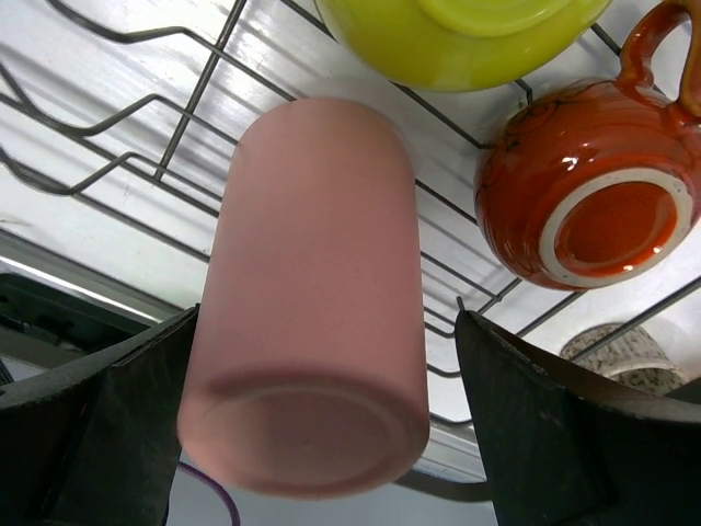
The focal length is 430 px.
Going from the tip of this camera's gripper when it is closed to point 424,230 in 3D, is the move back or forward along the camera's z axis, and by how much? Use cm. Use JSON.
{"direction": "forward", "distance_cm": 10.1}

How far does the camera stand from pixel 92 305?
0.930 ft

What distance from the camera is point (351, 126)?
0.160 m

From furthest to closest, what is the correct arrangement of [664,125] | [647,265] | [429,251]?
[429,251] > [647,265] > [664,125]

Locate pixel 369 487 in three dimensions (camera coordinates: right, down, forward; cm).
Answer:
(0.6, 5.9, 11.4)

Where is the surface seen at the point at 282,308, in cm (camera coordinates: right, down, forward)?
(-1.5, 1.0, 9.7)

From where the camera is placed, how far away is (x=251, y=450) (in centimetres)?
10.3

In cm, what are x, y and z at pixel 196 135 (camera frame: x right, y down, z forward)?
(-7.6, -6.5, 21.4)

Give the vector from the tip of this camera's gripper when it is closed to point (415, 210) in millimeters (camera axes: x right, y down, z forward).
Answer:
(31, -39, 14)

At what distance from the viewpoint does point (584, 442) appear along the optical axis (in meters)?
0.069

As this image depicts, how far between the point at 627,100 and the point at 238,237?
13.4 centimetres

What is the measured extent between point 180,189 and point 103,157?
0.040 m

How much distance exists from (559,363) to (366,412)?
4.5 centimetres

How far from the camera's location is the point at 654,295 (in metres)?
0.281

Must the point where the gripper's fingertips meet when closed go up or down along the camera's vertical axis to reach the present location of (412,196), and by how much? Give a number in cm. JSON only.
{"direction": "up", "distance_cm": 4.4}

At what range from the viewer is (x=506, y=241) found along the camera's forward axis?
0.164 meters

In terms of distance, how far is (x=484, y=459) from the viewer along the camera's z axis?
0.119 m

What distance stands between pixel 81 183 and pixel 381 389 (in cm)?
21.8

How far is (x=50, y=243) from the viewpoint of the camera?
0.846 ft

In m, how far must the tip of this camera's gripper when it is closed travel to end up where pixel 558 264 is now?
0.086

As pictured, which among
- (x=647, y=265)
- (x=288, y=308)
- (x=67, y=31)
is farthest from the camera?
(x=67, y=31)

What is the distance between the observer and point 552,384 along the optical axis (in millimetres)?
84

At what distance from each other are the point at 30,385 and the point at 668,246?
193 millimetres

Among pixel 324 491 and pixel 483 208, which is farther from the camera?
pixel 483 208

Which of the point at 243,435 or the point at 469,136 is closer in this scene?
the point at 243,435

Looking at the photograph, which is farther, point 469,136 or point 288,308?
point 469,136

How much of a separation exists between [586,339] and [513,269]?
166mm
